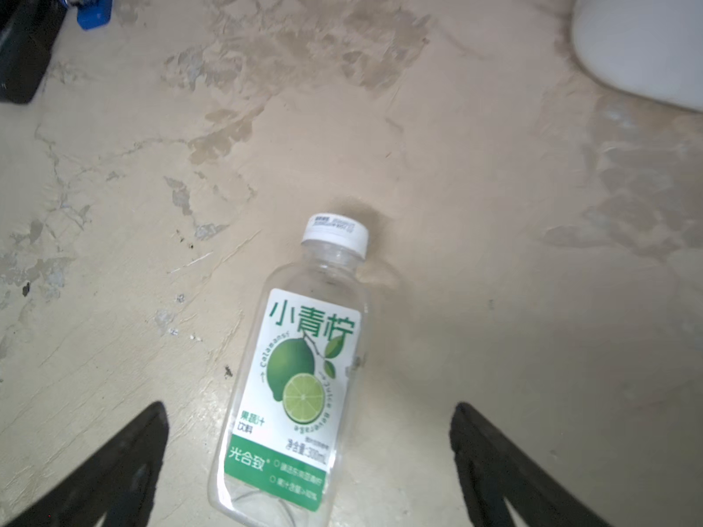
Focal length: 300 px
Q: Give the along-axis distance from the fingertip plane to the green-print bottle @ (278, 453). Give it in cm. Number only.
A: 3.1
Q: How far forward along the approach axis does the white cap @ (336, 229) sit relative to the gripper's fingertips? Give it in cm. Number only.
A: 9.7
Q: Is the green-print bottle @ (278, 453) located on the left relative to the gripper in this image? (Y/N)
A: Y
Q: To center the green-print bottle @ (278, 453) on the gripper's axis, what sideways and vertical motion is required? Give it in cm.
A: 1.5 to the left / 6.0 down
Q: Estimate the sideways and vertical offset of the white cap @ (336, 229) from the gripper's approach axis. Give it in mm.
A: 17 to the right / 26 up
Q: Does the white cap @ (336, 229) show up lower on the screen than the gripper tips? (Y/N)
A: N
